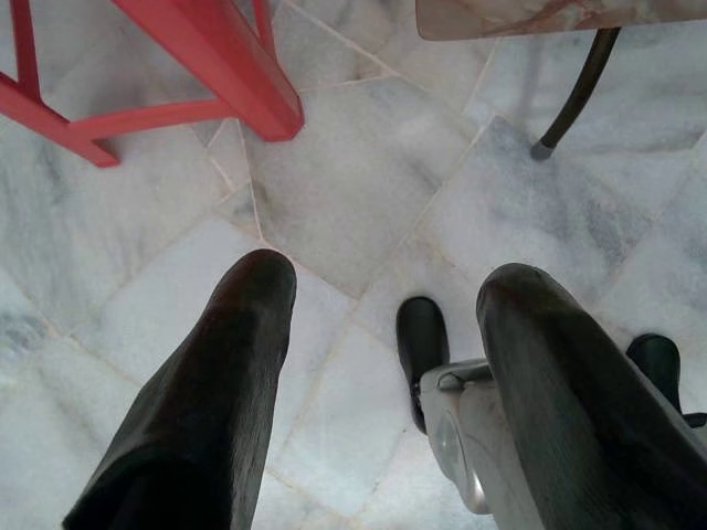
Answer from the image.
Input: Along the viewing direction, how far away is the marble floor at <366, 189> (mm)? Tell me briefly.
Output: Roughly 652 millimeters from the viewpoint.
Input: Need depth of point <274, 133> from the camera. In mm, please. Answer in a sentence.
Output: Point <274, 133> sits about 621 millimeters away.
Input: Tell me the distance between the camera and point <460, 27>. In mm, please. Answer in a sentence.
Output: The camera is 375 millimeters from point <460, 27>.
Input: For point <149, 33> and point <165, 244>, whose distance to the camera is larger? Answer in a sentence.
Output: Point <165, 244> is deeper.
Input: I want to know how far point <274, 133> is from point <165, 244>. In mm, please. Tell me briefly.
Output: Estimated: 237 millimeters.
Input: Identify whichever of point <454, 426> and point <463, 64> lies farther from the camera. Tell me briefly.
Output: Point <463, 64>.
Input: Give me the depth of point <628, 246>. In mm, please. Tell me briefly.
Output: Maybe 632 millimeters.
